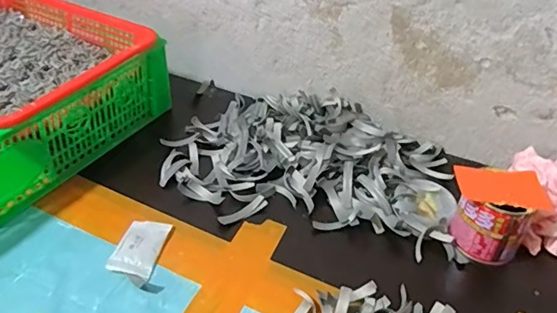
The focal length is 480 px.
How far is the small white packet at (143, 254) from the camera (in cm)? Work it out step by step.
Edges: (165, 223), (137, 286)
Actual span: about 6.5 cm
Span in the image = sqrt((165 - 137)^2 + (286 - 223)^2) = 69 px
Distance from the camera = focal length * actual span / span in the image = 480 * 6.5 / 69 = 45.2 cm
